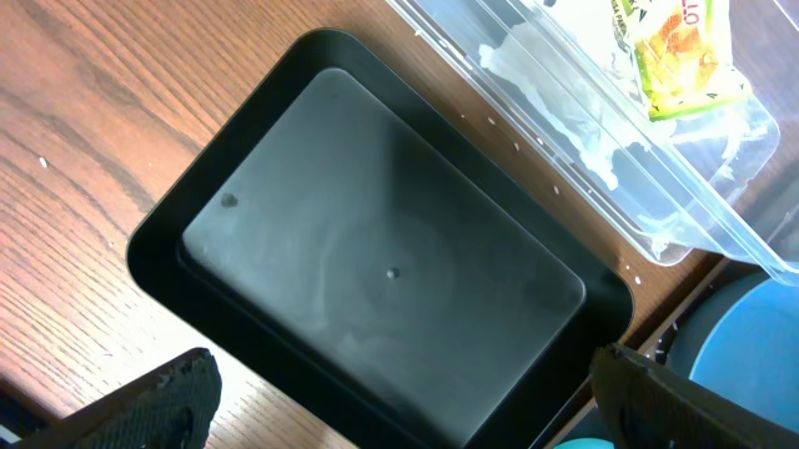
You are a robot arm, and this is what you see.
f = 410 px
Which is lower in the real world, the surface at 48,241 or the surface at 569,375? The surface at 48,241
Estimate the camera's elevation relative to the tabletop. 0.276 m
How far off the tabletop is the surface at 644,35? 0.042 m
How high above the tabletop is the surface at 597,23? 0.016 m
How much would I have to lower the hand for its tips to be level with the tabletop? 0.184 m
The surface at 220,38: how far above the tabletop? 0.000 m
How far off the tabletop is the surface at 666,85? 0.039 m
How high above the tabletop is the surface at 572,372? 0.029 m
